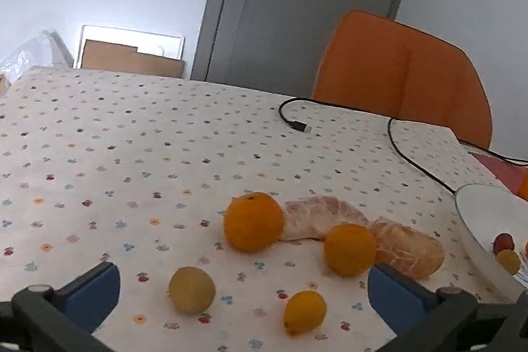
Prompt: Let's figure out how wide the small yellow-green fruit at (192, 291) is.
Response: About 2.7cm across.

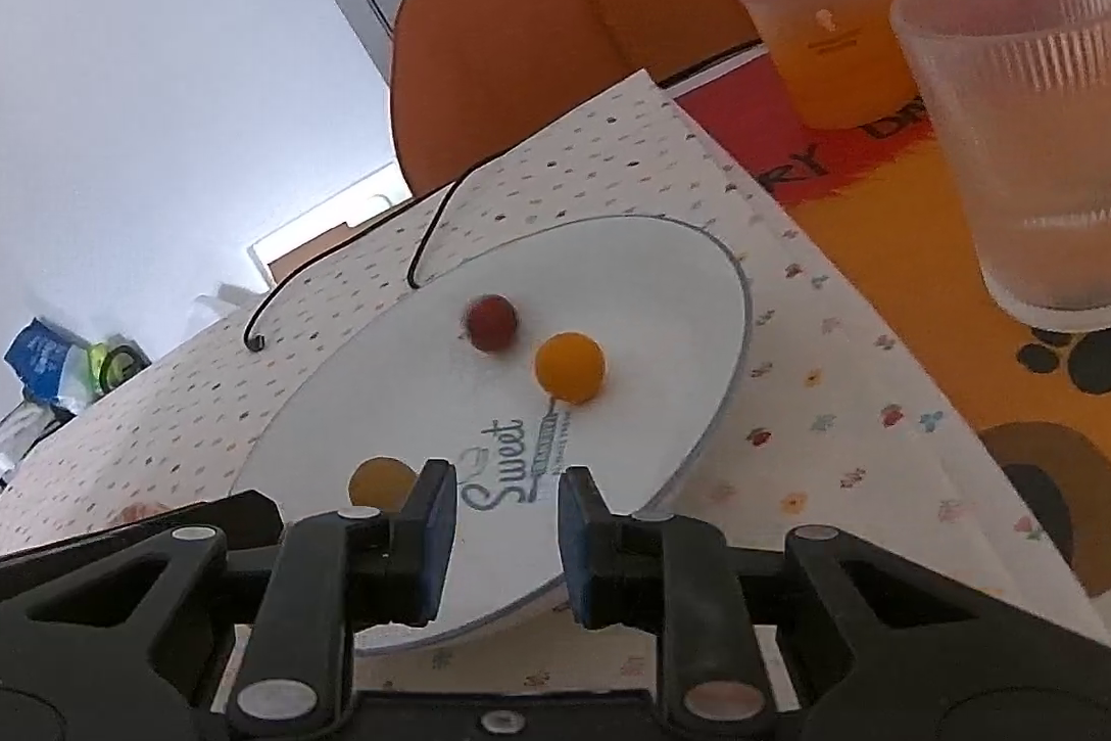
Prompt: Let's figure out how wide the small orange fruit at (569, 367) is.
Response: About 2.6cm across.

